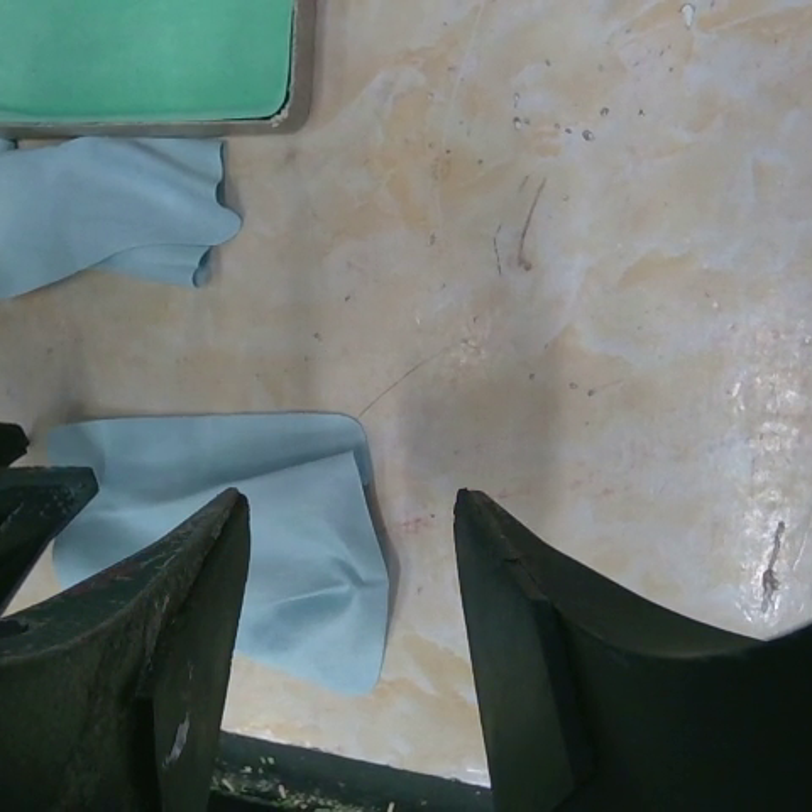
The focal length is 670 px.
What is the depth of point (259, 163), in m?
0.227
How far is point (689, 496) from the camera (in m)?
0.197
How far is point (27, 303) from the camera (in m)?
0.267
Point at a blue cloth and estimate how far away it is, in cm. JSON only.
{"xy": [2, 220], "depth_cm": 25.1}
